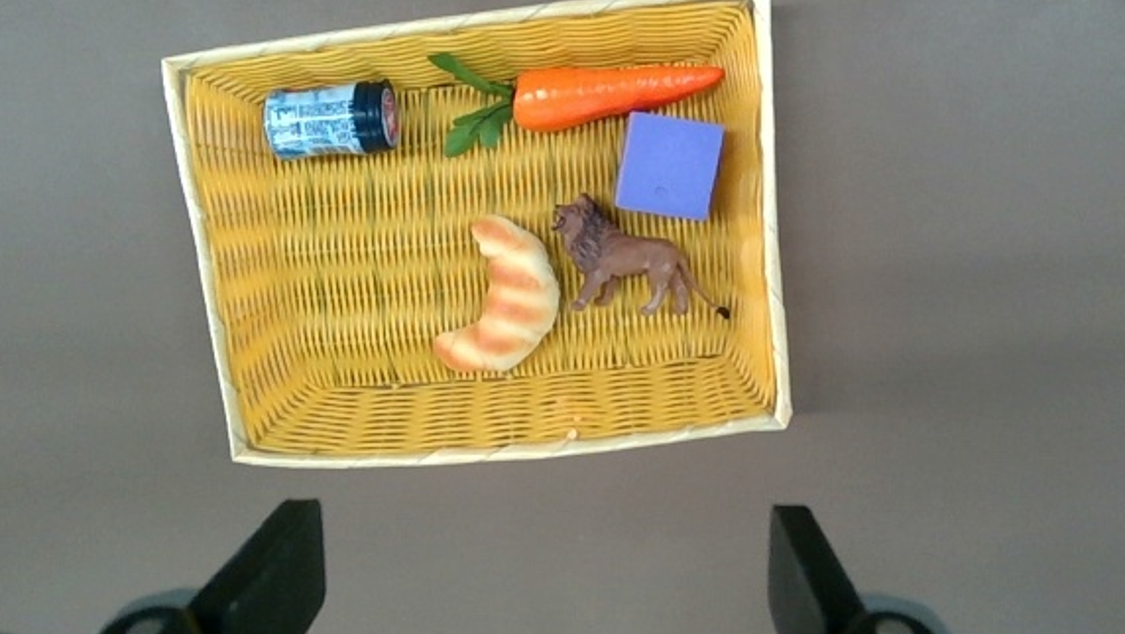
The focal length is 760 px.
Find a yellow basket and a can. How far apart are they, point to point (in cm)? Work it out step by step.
Yellow basket: at (335, 260), depth ≈ 56.3 cm
Can: at (345, 119), depth ≈ 49.5 cm
Difference across the image ≈ 9.8 cm
Depth difference = 56.3 − 49.5 = 6.8 cm
Straight-line distance = √(difference across the image² + depth difference²) = √(9.8² + 6.8²) = 11.9 cm
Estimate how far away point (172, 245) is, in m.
0.57
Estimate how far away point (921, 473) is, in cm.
57.4
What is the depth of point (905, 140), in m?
0.54
